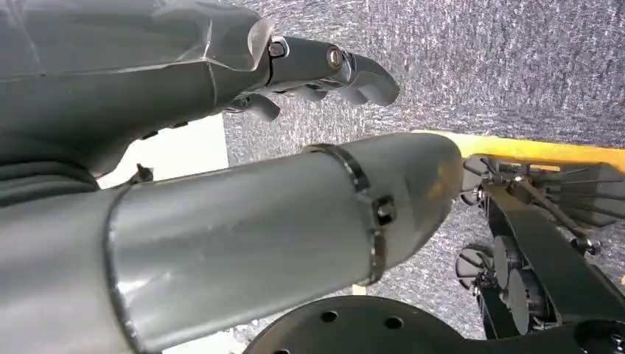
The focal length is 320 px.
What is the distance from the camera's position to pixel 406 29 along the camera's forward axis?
0.551 meters

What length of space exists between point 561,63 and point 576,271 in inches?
12.38

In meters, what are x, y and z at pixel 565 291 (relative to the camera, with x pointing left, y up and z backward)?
(-0.185, -0.082, -0.230)

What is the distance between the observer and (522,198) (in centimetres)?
41.6

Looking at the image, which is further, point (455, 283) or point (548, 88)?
point (455, 283)

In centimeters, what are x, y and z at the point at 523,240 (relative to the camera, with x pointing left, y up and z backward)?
(-19.8, -5.7, -29.6)

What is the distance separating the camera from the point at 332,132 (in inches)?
28.34

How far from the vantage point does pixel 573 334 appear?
187mm

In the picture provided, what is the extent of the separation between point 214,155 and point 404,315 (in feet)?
2.996

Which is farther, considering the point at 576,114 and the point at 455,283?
the point at 455,283

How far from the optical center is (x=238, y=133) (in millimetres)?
962

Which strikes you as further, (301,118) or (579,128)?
(301,118)

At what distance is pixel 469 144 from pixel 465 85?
0.096 metres

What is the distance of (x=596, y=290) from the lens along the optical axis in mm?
225

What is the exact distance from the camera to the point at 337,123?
703mm

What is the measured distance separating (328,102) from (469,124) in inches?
11.81

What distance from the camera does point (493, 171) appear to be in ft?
1.618

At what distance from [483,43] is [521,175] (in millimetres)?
204

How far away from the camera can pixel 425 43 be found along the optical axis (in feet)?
1.757

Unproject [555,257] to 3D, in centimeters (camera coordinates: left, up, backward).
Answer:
(-20.4, -6.6, -26.6)
